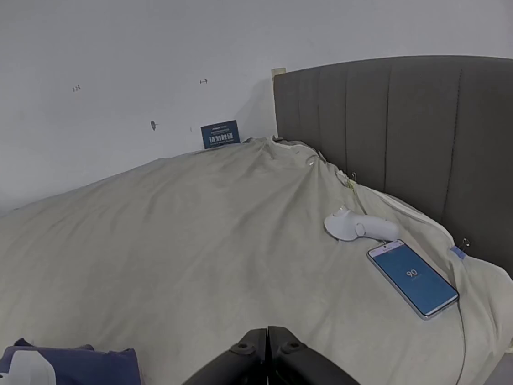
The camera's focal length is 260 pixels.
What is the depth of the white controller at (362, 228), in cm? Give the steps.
Physical size: about 12.9 cm
Edges: (325, 218), (396, 239)
Size in pixels = sqrt((396 - 325)^2 + (239 - 218)^2) = 74 px
Distance from the camera = focal length * physical size / size in pixels = 260 * 12.9 / 74 = 45.3 cm
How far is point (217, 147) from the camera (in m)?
1.15
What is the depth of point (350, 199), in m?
0.54
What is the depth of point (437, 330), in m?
0.26
